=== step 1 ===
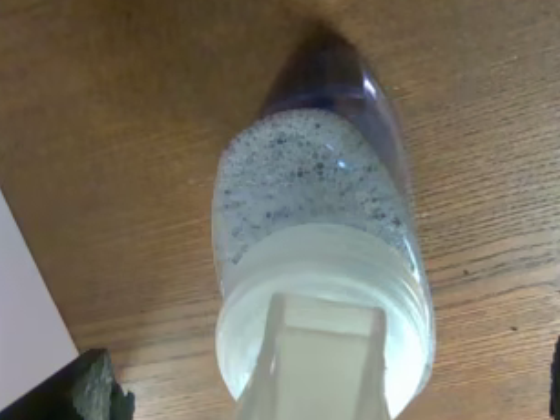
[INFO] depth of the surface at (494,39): 201 mm
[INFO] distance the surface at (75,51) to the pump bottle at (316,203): 146 mm
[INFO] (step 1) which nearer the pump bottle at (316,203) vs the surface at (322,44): the pump bottle at (316,203)
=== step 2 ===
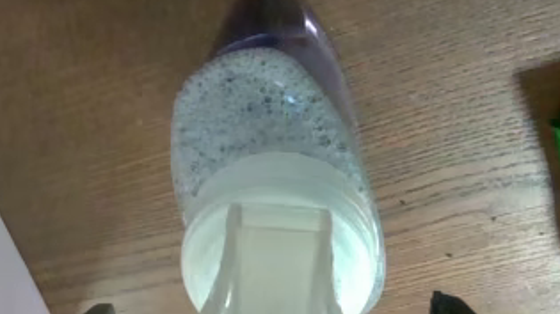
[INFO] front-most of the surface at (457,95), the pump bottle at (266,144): the pump bottle at (266,144)
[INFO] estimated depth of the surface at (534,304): 276 mm
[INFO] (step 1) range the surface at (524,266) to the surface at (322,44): 120 mm
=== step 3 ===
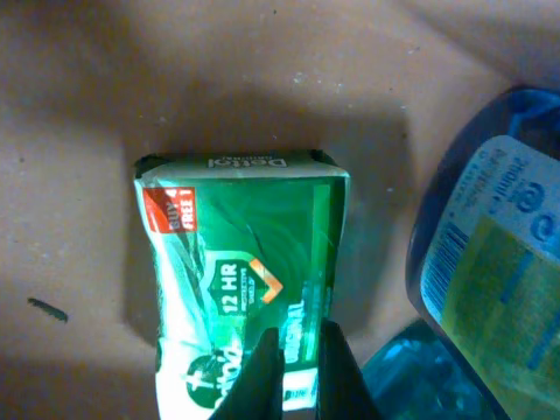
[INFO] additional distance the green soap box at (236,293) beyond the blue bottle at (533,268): 21 mm
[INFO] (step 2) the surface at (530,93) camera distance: 231 mm
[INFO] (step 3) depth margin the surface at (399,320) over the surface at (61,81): 47 mm
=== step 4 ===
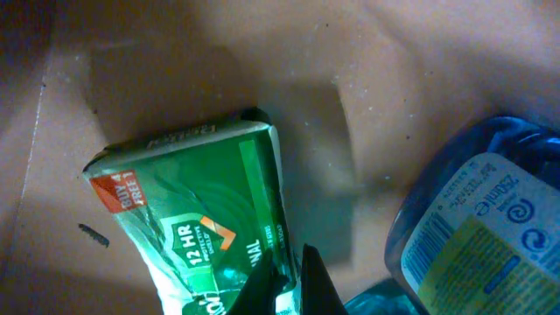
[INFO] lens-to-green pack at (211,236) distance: 92 mm
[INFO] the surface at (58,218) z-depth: 114 mm
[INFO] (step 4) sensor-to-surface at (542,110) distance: 113 mm
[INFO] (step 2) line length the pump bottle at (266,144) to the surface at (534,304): 204 mm
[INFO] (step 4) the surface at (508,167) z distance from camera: 88 mm
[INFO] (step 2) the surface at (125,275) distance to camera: 278 mm
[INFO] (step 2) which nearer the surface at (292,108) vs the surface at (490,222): the surface at (292,108)
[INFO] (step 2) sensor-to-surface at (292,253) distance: 104 mm
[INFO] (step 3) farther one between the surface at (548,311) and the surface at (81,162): the surface at (81,162)
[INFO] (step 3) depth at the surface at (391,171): 125 mm
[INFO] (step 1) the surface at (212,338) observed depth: 274 mm
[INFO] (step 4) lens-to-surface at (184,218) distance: 90 mm
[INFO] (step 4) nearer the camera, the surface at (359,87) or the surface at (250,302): the surface at (250,302)
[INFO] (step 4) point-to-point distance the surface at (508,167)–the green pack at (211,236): 97 mm
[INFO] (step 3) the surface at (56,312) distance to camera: 133 mm
